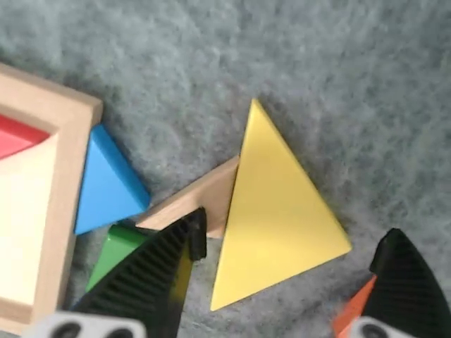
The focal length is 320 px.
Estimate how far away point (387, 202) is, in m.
0.12
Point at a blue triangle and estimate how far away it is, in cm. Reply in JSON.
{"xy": [106, 183], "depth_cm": 11.3}
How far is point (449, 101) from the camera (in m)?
0.10
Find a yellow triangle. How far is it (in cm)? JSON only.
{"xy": [275, 204], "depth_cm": 11.2}
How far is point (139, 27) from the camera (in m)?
0.10
